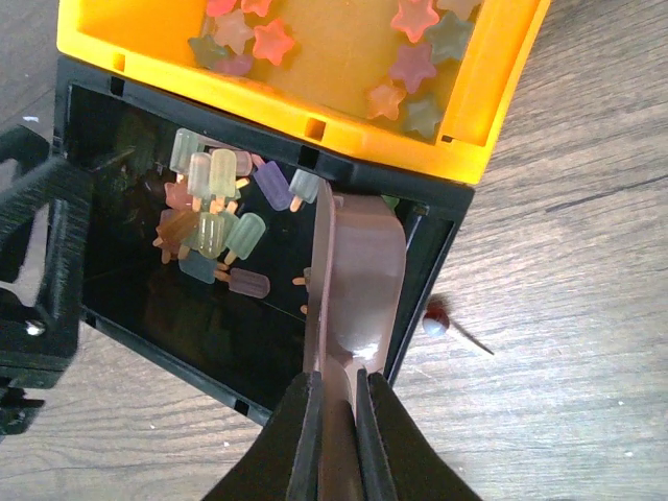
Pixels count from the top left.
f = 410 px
The distance between the camera and the surface at x=94, y=325 comes out to 0.20 m.
Measured from the camera, the surface at x=352, y=130 is 0.14 m away.
From where the picture was taken, the surface at x=88, y=343 is about 0.33 m away.
The camera sees the surface at x=504, y=404 at a depth of 0.22 m.
